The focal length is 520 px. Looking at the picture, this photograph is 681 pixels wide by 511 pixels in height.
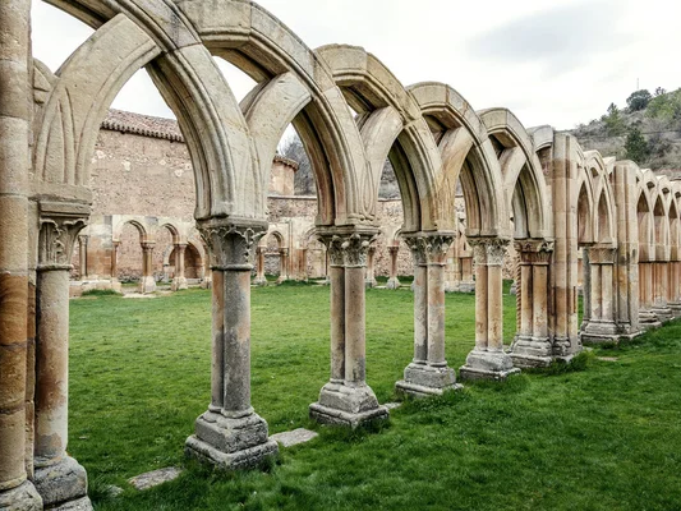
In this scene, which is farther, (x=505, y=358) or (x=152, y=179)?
(x=152, y=179)

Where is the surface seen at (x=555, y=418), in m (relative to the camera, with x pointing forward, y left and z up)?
(5.83, -2.41, -1.83)

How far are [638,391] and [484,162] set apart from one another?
3.75 meters

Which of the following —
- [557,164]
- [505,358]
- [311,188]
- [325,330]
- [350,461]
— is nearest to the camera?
[350,461]

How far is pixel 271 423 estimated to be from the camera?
228 inches

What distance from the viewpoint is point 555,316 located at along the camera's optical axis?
868 cm

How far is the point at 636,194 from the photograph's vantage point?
11.8 metres

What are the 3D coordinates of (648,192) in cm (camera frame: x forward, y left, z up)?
(1289, -764, 157)

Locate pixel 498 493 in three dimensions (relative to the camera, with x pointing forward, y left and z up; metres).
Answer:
(4.12, -1.25, -1.89)

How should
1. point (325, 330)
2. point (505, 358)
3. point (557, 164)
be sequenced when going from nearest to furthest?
point (505, 358)
point (557, 164)
point (325, 330)

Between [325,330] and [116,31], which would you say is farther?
[325,330]

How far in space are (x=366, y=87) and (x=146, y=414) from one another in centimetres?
458

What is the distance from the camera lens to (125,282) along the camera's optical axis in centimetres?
2936

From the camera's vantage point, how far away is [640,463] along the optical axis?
4.67 metres

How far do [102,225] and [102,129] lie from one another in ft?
27.7

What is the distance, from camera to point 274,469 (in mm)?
4420

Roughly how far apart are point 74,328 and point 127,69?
1035cm

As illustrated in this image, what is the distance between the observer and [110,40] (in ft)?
12.0

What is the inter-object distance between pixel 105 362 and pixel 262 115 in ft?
20.1

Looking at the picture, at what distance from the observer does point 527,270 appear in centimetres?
867

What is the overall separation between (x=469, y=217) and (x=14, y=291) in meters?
6.19

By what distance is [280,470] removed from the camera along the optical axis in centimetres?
444

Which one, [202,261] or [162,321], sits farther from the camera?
[202,261]
